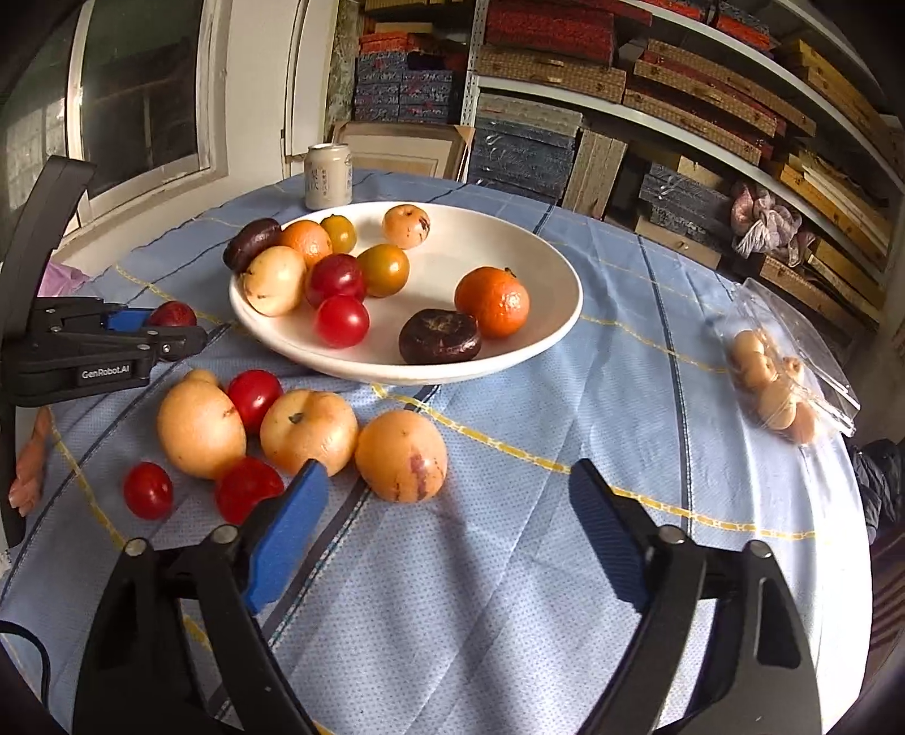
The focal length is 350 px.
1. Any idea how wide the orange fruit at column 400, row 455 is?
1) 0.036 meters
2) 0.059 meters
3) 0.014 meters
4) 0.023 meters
1)
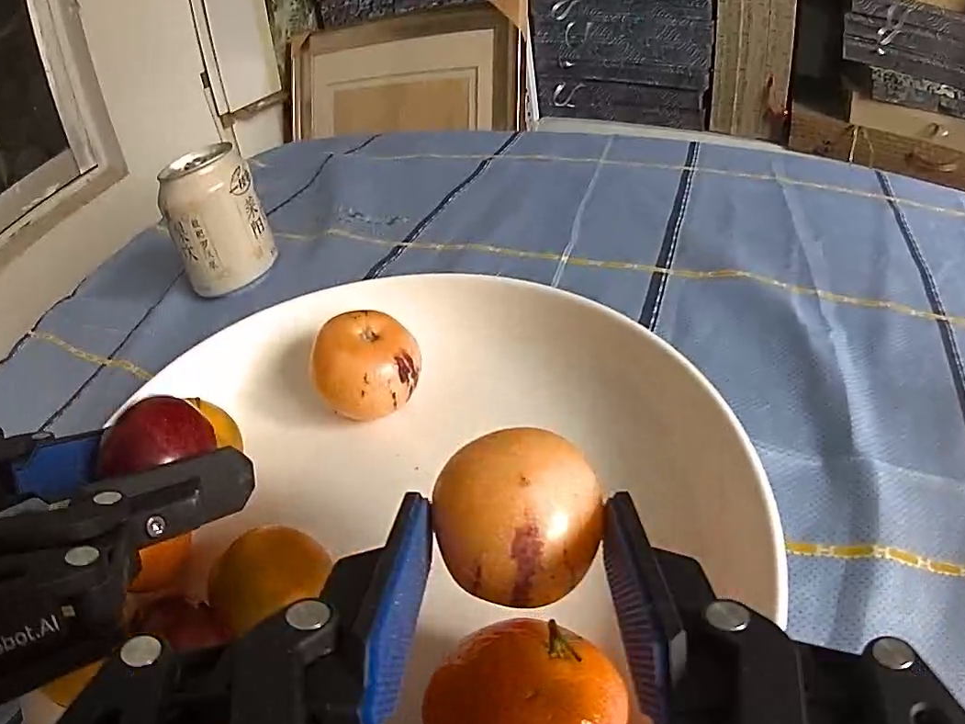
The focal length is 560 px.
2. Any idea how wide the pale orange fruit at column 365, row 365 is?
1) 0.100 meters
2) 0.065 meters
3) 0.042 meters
3)
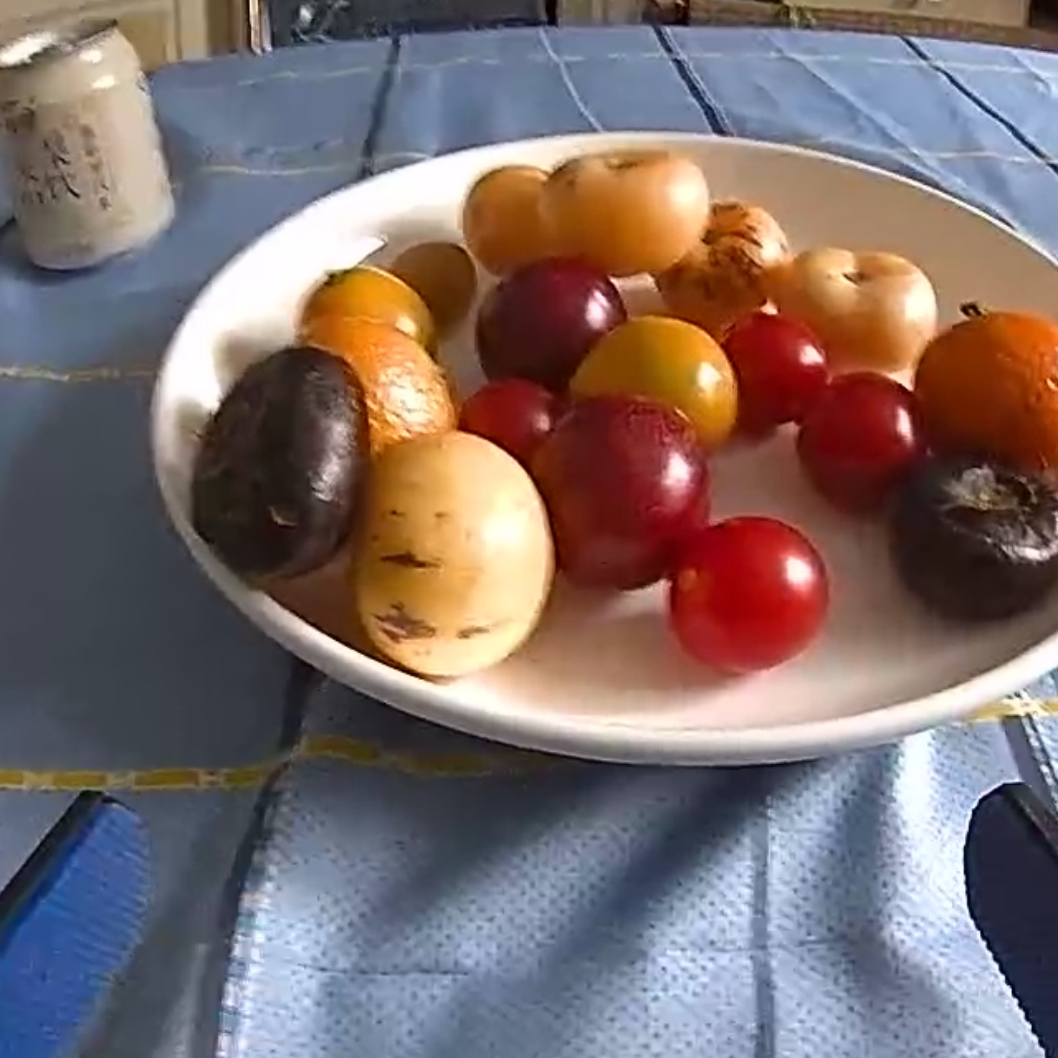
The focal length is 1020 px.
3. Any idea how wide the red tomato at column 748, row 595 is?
0.032 meters
